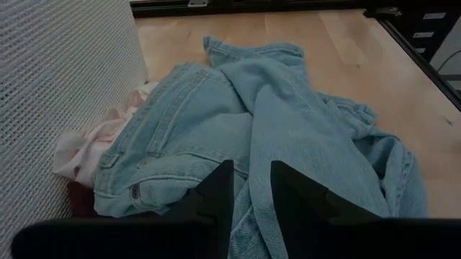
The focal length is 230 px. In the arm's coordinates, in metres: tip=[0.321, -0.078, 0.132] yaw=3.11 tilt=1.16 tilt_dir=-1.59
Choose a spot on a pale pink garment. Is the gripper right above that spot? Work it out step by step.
Pale pink garment: at (82, 147)
Where the gripper would land: (251, 211)
Gap right in the image: about -0.148 m
Gap up in the image: about 0.076 m
Image right, in the arm's axes = (cos(yaw), sin(yaw)) = (cos(3.11), sin(3.11)) = (-1.000, 0.032)
Image up, in the arm's axes = (-sin(yaw), cos(yaw)) = (-0.032, -1.000)
Move = gap right * image right + gap up * image up = -0.148 * (-1.000, 0.032) + 0.076 * (-0.032, -1.000) = (0.146, -0.081) m
New position = tip + move = (0.321, -0.078) + (0.146, -0.081) = (0.467, -0.159) m
Distance to move = sqrt(0.146^2 + (-0.081)^2) = 0.167 m
Lined up (within 0.02 m)? 0.167 >= 0.02, so no
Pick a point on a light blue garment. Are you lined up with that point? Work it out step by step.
Light blue garment: at (238, 111)
Where the gripper would land: (251, 211)
Gap right in the image: about -0.006 m
Gap up in the image: about 0.129 m
Image right, in the arm's axes = (cos(yaw), sin(yaw)) = (cos(3.11), sin(3.11)) = (-1.000, 0.032)
Image up, in the arm's axes = (-sin(yaw), cos(yaw)) = (-0.032, -1.000)
Move = gap right * image right + gap up * image up = -0.006 * (-1.000, 0.032) + 0.129 * (-0.032, -1.000) = (0.002, -0.129) m
New position = tip + move = (0.321, -0.078) + (0.002, -0.129) = (0.323, -0.207) m
Distance to move = sqrt(0.002^2 + (-0.129)^2) = 0.129 m
Lined up (within 0.02 m)? 0.129 >= 0.02, so no
